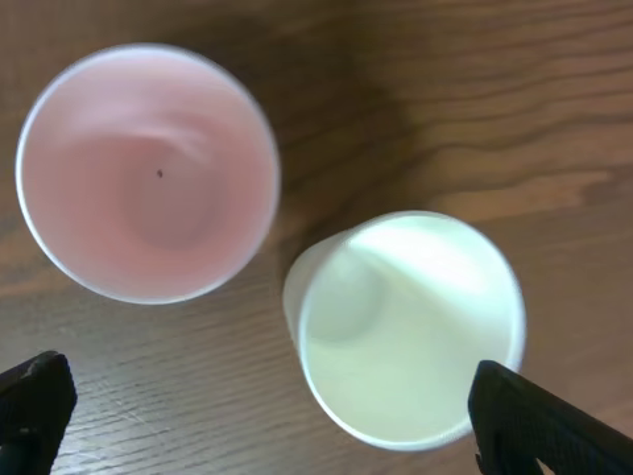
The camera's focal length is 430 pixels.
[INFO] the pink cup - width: 7.7 cm
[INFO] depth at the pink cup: 20.8 cm
